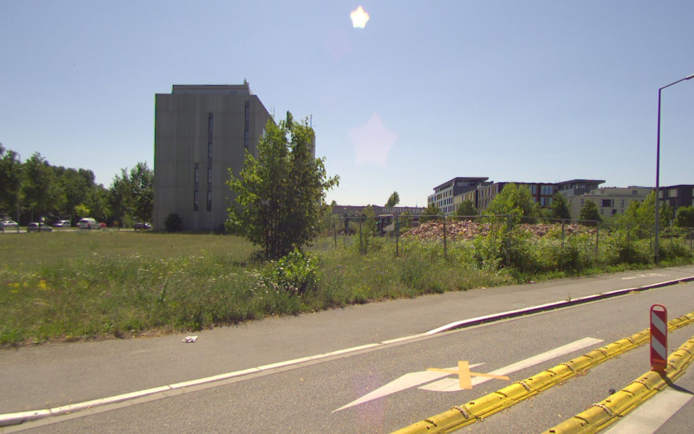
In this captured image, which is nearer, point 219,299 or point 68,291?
point 219,299

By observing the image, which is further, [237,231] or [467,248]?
[467,248]

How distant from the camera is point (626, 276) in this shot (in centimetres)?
1641

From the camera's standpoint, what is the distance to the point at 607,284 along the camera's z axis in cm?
1363

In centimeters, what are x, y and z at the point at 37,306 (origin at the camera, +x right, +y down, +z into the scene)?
(-468, 129, 687)

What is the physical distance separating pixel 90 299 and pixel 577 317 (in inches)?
341

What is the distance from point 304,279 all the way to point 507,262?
801cm

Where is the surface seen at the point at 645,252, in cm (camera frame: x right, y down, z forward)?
(1415, 165, 2228)

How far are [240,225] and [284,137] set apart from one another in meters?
3.32

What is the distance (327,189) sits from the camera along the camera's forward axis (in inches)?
671

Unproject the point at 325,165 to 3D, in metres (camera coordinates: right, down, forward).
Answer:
(-0.81, -1.83, 17.11)

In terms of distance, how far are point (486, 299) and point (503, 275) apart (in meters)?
3.49

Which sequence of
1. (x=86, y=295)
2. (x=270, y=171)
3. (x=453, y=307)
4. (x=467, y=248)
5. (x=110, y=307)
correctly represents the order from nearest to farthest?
(x=110, y=307), (x=86, y=295), (x=453, y=307), (x=270, y=171), (x=467, y=248)

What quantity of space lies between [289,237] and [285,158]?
3.25 m

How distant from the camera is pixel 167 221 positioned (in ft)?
247

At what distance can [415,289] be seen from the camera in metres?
10.3

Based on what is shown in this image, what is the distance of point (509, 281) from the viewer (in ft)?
43.2

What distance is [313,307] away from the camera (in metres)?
8.35

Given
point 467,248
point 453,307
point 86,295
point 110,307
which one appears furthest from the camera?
point 467,248

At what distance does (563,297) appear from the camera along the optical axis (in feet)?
34.9

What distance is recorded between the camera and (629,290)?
504 inches

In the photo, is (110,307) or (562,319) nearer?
(110,307)

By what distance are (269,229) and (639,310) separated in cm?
1239
